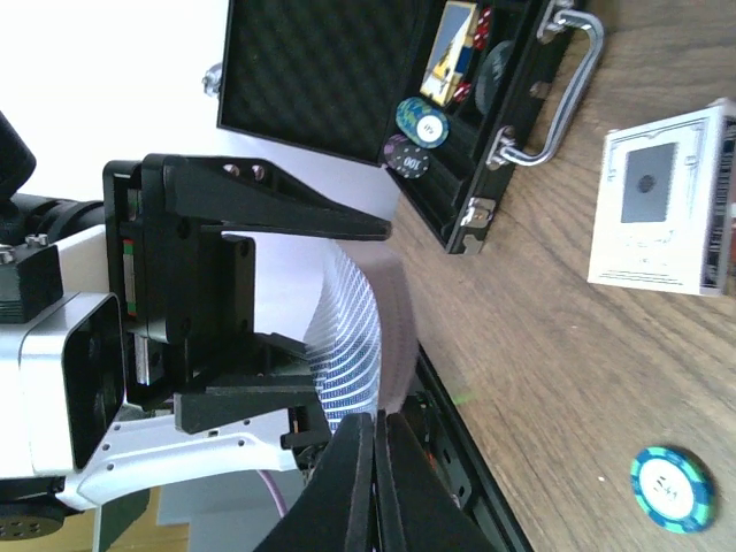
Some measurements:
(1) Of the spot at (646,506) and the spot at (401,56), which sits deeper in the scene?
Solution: The spot at (401,56).
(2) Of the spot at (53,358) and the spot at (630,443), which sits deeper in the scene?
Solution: The spot at (630,443).
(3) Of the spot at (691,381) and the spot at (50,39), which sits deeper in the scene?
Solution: The spot at (50,39).
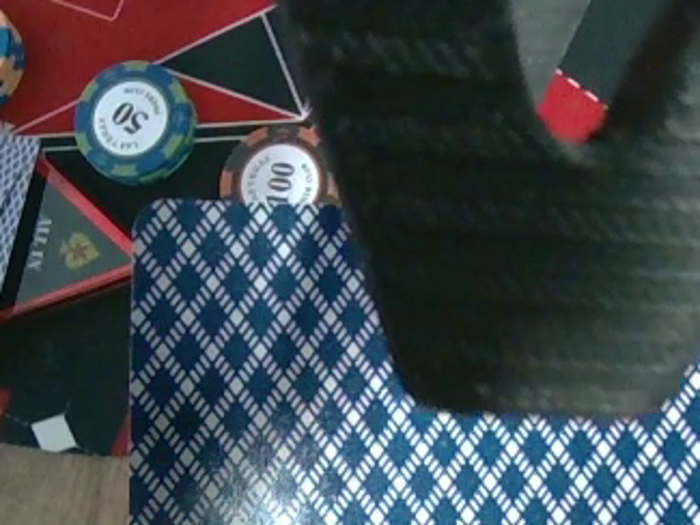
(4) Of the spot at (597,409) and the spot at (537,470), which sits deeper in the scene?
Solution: The spot at (537,470).
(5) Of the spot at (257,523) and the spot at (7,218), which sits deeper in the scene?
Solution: The spot at (7,218).
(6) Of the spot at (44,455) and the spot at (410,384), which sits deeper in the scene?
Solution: The spot at (44,455).
